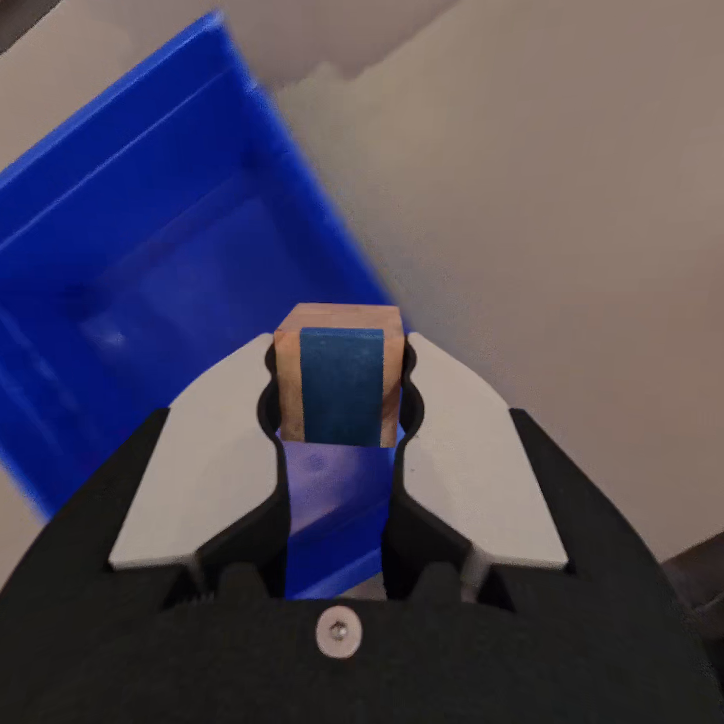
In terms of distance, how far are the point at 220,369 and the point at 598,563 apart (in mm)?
93

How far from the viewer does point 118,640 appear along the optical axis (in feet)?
0.154

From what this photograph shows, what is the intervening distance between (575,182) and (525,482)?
265 millimetres

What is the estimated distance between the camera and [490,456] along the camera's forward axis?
8.0 centimetres

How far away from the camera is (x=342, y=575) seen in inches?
9.91

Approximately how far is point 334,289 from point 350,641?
243 millimetres

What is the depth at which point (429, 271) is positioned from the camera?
0.276m

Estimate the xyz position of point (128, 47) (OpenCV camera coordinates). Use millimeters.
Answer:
(-160, -214, 256)

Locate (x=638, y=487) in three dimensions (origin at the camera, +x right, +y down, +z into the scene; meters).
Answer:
(0.206, 0.095, 0.296)

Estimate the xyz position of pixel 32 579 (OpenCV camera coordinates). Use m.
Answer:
(-0.051, 0.033, 0.056)

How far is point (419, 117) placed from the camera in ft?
0.858

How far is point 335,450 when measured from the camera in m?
0.291

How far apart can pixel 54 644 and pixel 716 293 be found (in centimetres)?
37.4

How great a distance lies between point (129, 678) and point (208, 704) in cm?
1.0

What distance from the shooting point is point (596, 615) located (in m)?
0.056

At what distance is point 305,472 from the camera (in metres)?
0.293

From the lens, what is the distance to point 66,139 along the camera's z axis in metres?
0.169

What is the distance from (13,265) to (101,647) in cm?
25.3
